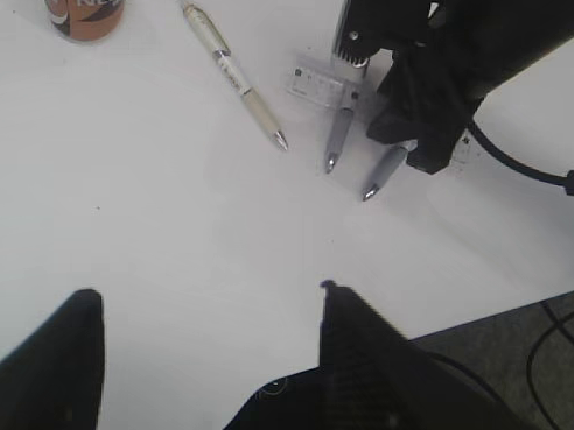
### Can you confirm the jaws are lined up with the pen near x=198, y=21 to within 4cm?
Yes

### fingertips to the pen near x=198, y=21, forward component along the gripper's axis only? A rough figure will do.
Roughly 37cm.

